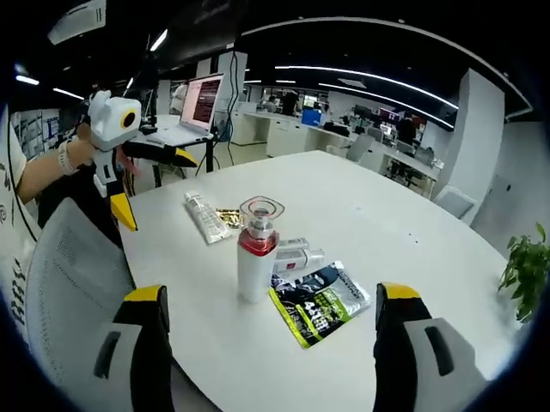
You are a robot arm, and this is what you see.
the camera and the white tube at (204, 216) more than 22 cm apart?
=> Yep
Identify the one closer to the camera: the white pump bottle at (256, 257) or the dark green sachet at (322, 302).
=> Looks like the white pump bottle.
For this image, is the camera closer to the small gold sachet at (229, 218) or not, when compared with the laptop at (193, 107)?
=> Yep
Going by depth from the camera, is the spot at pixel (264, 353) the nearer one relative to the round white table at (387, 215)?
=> Yep
